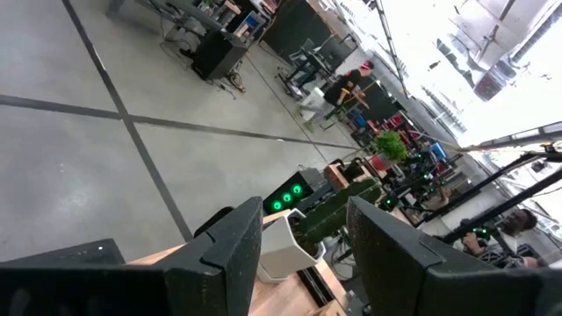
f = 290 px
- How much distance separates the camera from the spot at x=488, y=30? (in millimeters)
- Its depth is about 3910 mm.
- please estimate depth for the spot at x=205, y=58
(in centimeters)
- Somewhere near 360.5 cm.
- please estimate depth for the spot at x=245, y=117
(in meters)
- About 3.801 m from the camera.
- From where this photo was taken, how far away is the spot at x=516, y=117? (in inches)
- 158.6 in, roughly.
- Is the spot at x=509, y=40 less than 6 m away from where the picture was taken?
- Yes.
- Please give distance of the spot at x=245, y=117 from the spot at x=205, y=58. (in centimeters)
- Estimated: 89.4 cm.
